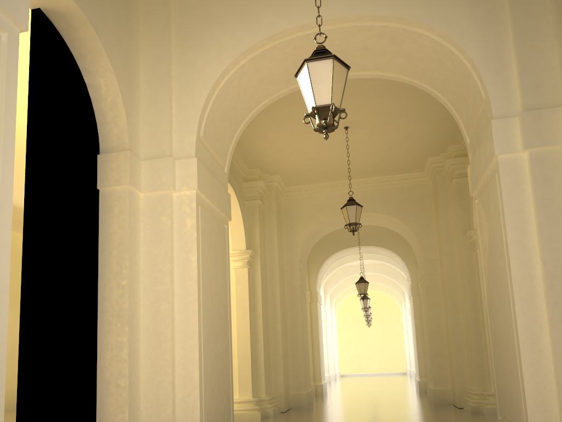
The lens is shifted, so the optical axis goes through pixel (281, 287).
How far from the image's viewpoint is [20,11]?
3.05 m

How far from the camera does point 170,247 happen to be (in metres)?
5.94

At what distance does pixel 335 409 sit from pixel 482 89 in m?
9.46

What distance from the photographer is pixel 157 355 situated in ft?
19.0

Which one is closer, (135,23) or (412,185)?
(135,23)

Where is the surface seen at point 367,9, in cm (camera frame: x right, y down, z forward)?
(108, -346, 598)

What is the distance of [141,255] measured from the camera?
6.00 metres

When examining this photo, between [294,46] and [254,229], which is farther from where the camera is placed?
[254,229]

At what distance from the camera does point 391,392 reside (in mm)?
18459

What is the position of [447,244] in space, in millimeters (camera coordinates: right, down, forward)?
(4405, -1150, 12709)

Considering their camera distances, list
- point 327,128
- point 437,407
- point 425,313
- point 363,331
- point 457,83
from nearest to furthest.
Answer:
point 327,128
point 457,83
point 437,407
point 425,313
point 363,331

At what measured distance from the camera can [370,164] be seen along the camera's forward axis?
1317 centimetres

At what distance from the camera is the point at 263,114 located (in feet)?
33.7

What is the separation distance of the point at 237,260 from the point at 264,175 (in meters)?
2.72

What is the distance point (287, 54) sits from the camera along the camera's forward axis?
21.8 ft

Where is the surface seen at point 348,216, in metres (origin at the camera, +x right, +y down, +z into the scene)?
(1.49, -1.57, 10.57)

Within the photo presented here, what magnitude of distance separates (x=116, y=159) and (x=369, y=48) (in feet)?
12.3

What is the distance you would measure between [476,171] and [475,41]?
155 cm

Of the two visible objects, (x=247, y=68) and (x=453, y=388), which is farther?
(x=453, y=388)

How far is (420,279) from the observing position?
47.1 ft

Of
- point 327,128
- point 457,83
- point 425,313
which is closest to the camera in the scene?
point 327,128

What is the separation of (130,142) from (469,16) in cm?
435

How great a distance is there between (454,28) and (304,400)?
1036 centimetres
